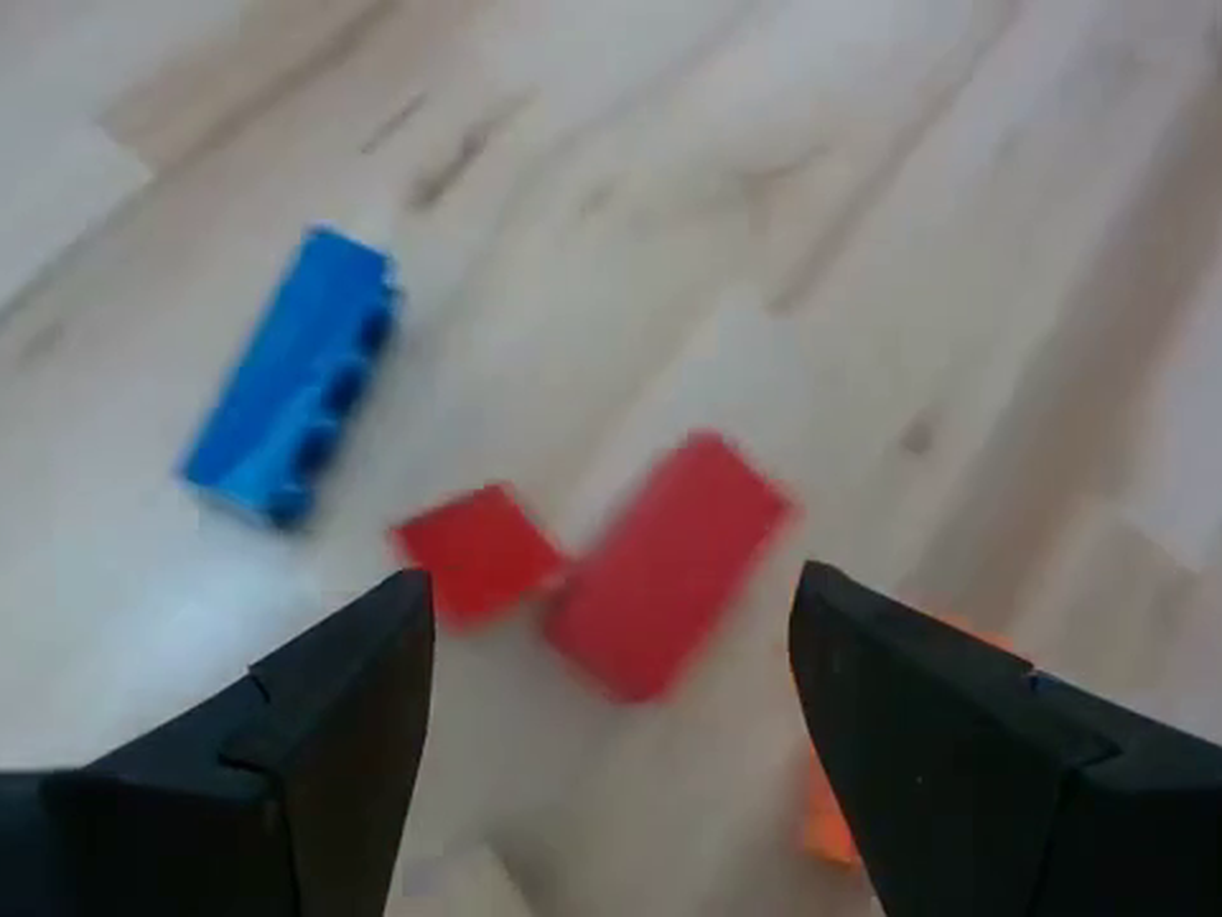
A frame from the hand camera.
Question: Can you estimate how wide the smooth red block located at (663,574) actually is (metres)? Answer in JSON.
Answer: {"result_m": 0.033}

Question: The blue studded block located at (301,378), length end to end (metres)? Answer in JSON.
Answer: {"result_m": 0.064}

Question: Tell me how wide the blue studded block located at (301,378) is. (in metres) Answer in JSON.
Answer: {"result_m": 0.027}

Question: Work out how far the blue studded block located at (301,378) is from the camera's viewpoint. (in metres) Answer in JSON.
Answer: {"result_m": 0.176}

Question: What's the depth of the smooth red block located at (663,574) in this frame (metres)? Answer in JSON.
Answer: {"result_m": 0.189}

